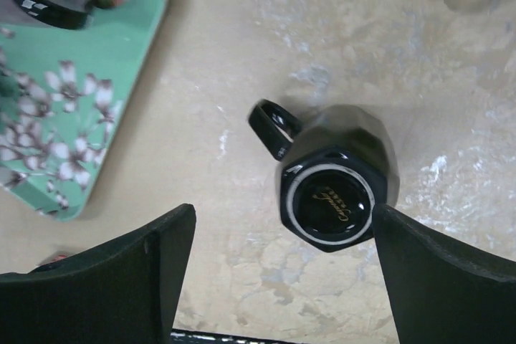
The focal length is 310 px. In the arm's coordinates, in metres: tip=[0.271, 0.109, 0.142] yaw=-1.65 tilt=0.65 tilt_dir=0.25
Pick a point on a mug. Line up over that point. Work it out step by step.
Mug: pixel (337, 177)
Where the gripper would land: (292, 195)
Gap right in the image ≈ 0.023 m
Gap up in the image ≈ 0.011 m
Image right, in the arm's axes = (cos(yaw), sin(yaw)) = (cos(-1.65), sin(-1.65)) = (-0.079, -0.997)
Image up, in the arm's axes = (-sin(yaw), cos(yaw)) = (0.997, -0.079)
Move = gap right × image right + gap up × image up = 0.023 × (-0.079, -0.997) + 0.011 × (0.997, -0.079) = (0.009, -0.024) m
Target = tip + move = (0.271, 0.109) + (0.009, -0.024) = (0.280, 0.085) m
Distance to move = √(0.009² + (-0.024)²) = 0.026 m
Lined up already (within 0.02 m)? 0.026 ≥ 0.02, so no
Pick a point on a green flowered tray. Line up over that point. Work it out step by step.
Green flowered tray: pixel (64, 73)
Where the gripper would land: (292, 195)
Gap right in the image ≈ -0.250 m
Gap up in the image ≈ 0.069 m
Image right, in the arm's axes = (cos(yaw), sin(yaw)) = (cos(-1.65), sin(-1.65)) = (-0.079, -0.997)
Image up, in the arm's axes = (-sin(yaw), cos(yaw)) = (0.997, -0.079)
Move = gap right × image right + gap up × image up = -0.250 × (-0.079, -0.997) + 0.069 × (0.997, -0.079) = (0.089, 0.244) m
Target = tip + move = (0.271, 0.109) + (0.089, 0.244) = (0.360, 0.353) m
Distance to move = √(0.089² + 0.244²) = 0.260 m
Lined up already (within 0.02 m)? 0.260 ≥ 0.02, so no
